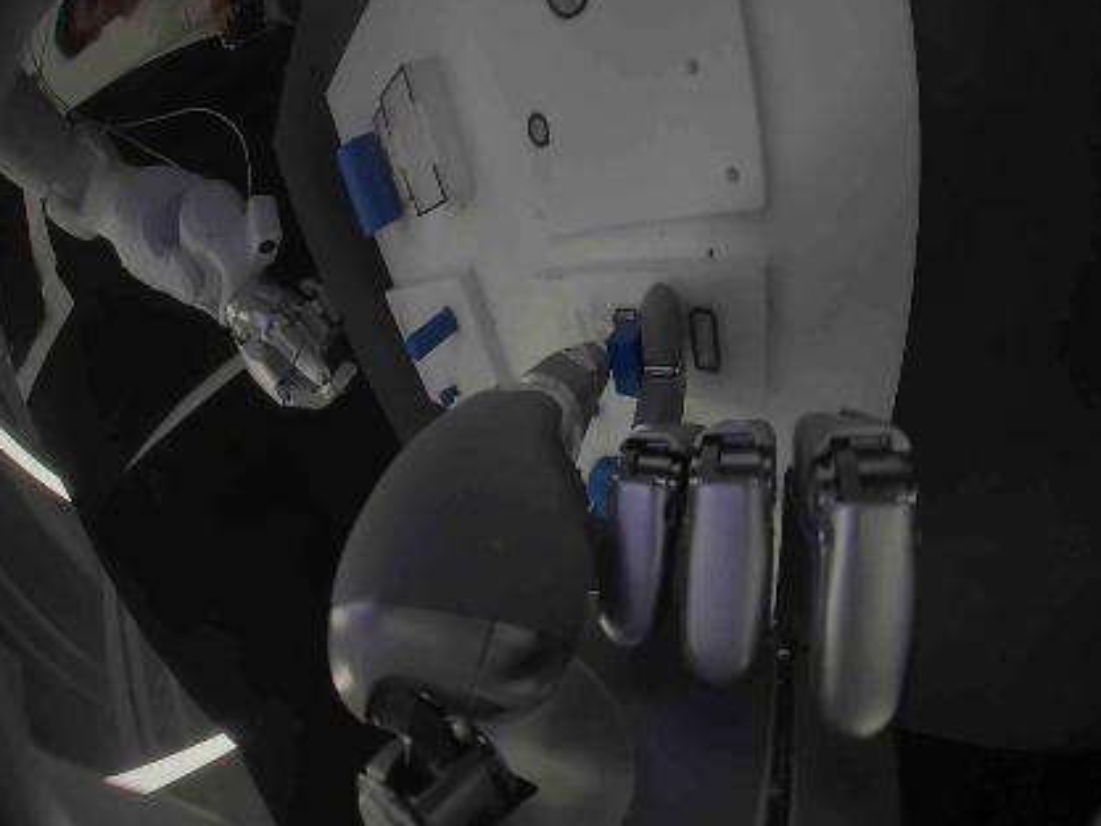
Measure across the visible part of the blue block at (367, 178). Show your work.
Actual span ≈ 5.7 cm
Edge pixels: (353, 141), (385, 225)
Span in pixels = √((385 − 353)² + (225 − 141)²) = 90 px
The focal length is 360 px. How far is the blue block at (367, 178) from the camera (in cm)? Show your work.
Distance = focal length × actual span / span in pixels = 360 × 5.7 / 90 = 22.8 cm
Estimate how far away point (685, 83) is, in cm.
9.8
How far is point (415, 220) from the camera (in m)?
0.242
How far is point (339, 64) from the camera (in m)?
0.214
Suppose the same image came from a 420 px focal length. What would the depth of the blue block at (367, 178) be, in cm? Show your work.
Distance = focal length × actual span / span in pixels = 420 × 5.7 / 90 = 26.6 cm
